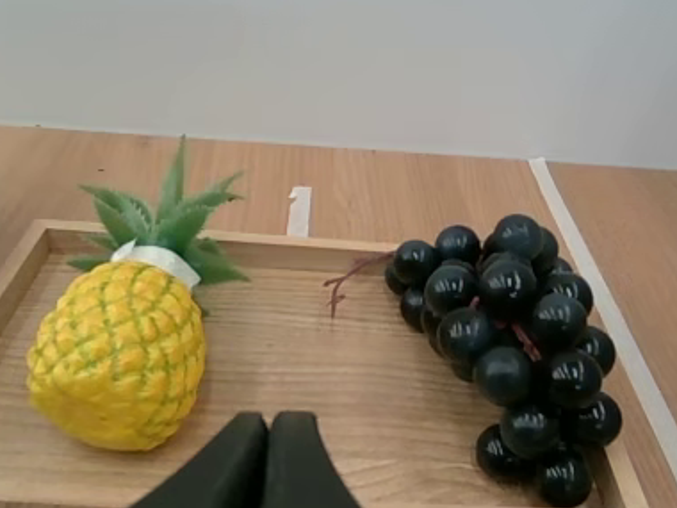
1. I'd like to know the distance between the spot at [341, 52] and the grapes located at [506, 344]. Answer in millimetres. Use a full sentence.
The Euclidean distance from the spot at [341, 52] to the grapes located at [506, 344] measures 271 millimetres.
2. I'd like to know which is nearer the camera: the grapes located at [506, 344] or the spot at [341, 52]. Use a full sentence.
Of the grapes located at [506, 344] and the spot at [341, 52], the camera is closer to the grapes located at [506, 344].
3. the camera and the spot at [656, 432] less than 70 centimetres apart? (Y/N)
Y.
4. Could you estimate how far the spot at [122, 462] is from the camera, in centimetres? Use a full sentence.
Along the camera's viewing axis, the spot at [122, 462] is 25 centimetres out.
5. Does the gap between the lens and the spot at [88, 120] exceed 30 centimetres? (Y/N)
Y.
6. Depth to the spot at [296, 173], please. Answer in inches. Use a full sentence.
The range from the camera to the spot at [296, 173] is 18 inches.
